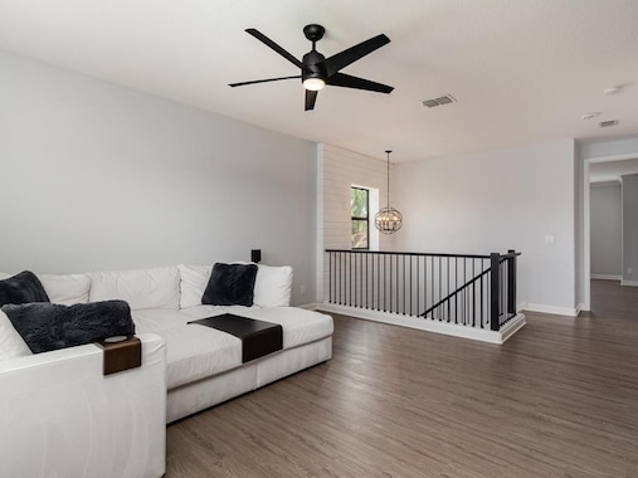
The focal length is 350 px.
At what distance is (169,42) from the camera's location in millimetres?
2863

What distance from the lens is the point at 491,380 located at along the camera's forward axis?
302 cm

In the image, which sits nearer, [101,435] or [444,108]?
[101,435]

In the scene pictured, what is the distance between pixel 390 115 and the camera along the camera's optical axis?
443cm

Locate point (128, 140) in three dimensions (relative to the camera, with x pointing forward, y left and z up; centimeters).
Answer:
(384, 202, 106)

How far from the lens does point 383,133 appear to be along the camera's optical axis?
17.3 ft

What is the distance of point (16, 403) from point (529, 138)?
253 inches

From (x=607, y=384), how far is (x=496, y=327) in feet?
4.04

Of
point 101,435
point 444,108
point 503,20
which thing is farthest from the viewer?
point 444,108

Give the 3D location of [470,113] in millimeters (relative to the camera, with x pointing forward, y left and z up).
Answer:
(4329, -1903, 1572)

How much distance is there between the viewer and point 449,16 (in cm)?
239

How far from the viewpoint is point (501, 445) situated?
2.09 metres

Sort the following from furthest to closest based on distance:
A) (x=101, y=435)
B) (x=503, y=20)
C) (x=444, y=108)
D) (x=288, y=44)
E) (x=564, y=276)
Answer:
(x=564, y=276) > (x=444, y=108) > (x=288, y=44) > (x=503, y=20) > (x=101, y=435)

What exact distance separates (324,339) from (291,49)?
8.66 feet

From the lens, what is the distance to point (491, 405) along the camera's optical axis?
2.58 metres

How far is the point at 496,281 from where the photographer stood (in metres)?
4.05

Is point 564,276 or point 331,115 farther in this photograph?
point 564,276

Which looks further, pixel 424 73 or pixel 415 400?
pixel 424 73

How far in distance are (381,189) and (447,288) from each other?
7.89ft

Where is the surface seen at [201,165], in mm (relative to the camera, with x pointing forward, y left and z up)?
(4450, 1448, 919)

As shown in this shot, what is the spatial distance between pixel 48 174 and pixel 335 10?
9.58 feet

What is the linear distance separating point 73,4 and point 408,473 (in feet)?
11.8

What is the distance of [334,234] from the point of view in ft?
20.2
